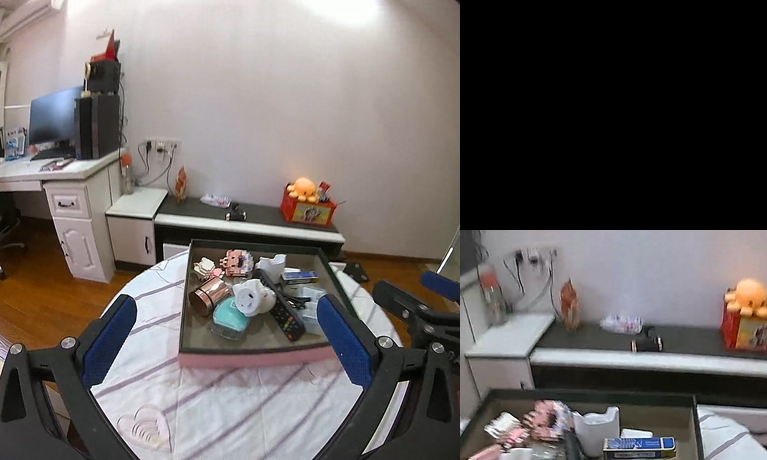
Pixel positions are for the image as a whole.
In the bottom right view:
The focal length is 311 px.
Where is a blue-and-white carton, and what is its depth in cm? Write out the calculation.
Position in the image: (638, 444)
Edges: (602, 448), (675, 447)
Size in pixels = sqrt((675 - 602)^2 + (448 - 447)^2) = 73 px
Physical size: about 8.1 cm
Depth = focal length * physical size / size in pixels = 311 * 8.1 / 73 = 34.5 cm
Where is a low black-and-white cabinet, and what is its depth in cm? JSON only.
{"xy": [673, 361], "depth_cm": 114.3}
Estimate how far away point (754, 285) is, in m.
1.046
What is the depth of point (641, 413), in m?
0.399
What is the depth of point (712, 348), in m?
1.204
